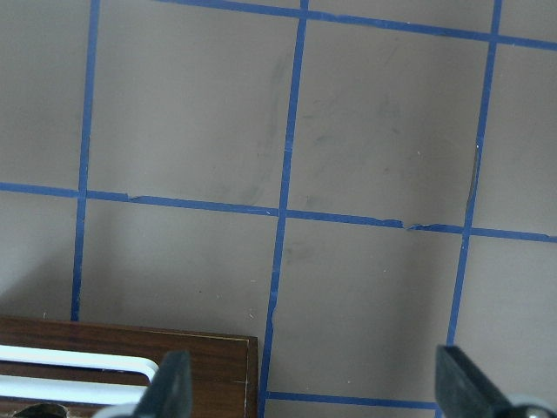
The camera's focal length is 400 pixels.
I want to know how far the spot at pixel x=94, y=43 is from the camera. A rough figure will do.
47cm

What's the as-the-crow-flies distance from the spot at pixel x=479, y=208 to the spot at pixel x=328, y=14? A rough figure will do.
31cm

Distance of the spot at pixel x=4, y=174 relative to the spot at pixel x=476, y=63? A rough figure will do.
59cm

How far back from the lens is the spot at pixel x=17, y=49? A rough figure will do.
47cm

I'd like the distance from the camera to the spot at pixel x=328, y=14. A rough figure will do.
48cm

